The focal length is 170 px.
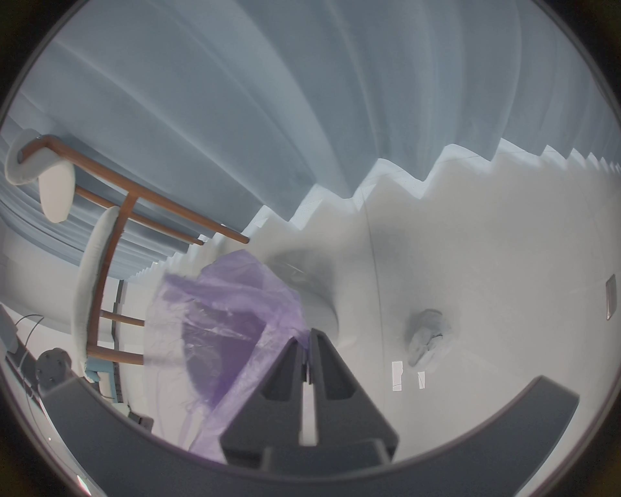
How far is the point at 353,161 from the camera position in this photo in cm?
32.1

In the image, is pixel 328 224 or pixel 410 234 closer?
pixel 410 234

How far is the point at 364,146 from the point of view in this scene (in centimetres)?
31.2

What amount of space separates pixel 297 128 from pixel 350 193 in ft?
0.631

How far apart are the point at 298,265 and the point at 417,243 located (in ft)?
0.975

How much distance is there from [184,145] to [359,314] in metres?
0.546

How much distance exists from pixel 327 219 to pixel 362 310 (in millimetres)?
246

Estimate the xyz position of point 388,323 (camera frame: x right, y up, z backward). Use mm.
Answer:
(162, -150, -304)

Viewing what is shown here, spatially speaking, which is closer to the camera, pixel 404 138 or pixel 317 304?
pixel 404 138

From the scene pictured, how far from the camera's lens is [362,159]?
0.337m

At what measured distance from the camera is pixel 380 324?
31.1 cm

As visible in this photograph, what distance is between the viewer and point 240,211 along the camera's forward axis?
0.512m

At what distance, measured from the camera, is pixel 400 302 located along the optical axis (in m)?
0.305

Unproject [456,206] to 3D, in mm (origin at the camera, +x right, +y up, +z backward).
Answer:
(330, 94, -292)

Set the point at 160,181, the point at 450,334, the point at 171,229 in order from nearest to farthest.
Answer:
1. the point at 450,334
2. the point at 160,181
3. the point at 171,229

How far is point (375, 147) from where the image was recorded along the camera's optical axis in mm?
336

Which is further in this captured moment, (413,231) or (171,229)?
(171,229)

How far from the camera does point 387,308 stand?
1.031 ft

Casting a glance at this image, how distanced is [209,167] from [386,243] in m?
0.473

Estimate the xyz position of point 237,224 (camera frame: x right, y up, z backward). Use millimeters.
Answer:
(-236, 83, -530)

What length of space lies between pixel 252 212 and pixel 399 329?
53.3 centimetres

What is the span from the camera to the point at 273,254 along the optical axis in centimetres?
50.5

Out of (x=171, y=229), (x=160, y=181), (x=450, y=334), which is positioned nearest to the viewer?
(x=450, y=334)
